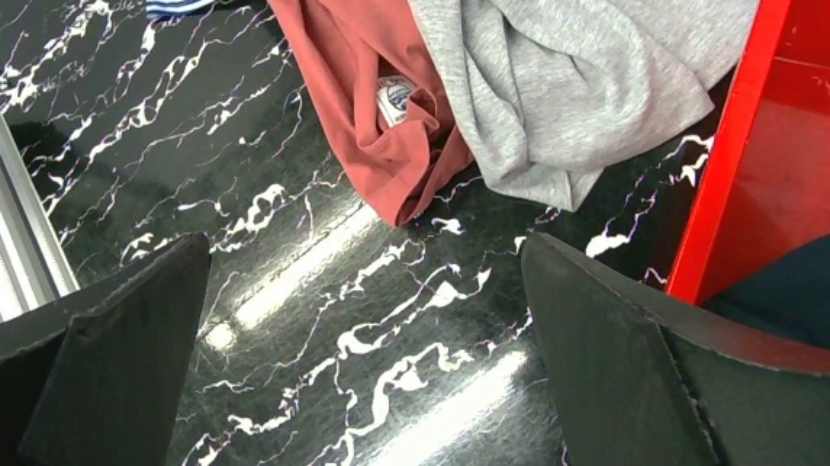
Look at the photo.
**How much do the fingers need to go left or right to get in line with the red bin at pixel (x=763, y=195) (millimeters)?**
240 mm to the right

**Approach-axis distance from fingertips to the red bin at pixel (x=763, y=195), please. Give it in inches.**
5.0 in

